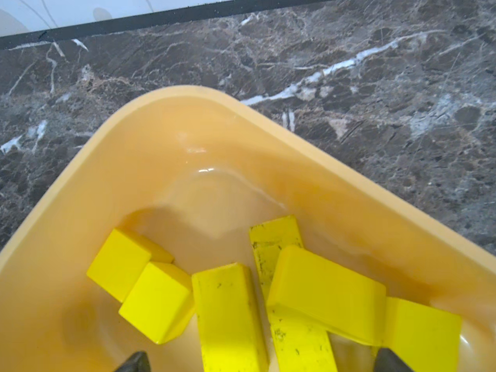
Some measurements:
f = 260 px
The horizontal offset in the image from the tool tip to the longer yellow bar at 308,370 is 24 millimeters right.
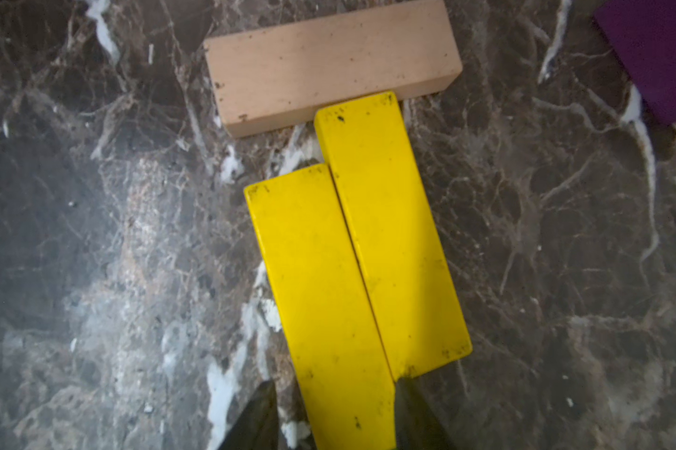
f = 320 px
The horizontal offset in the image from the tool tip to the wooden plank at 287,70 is 17 millimeters left.
